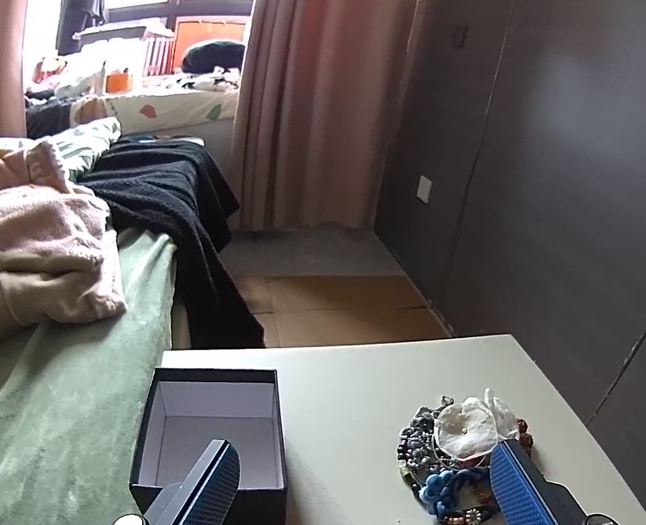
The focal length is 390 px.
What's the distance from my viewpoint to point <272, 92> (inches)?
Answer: 56.5 in.
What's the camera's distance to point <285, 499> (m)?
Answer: 0.210 m.
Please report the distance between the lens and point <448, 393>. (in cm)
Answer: 37.5 cm.
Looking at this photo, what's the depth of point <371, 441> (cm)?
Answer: 31.2 cm.
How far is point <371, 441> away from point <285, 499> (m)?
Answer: 0.122 m.
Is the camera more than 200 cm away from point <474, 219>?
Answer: No.
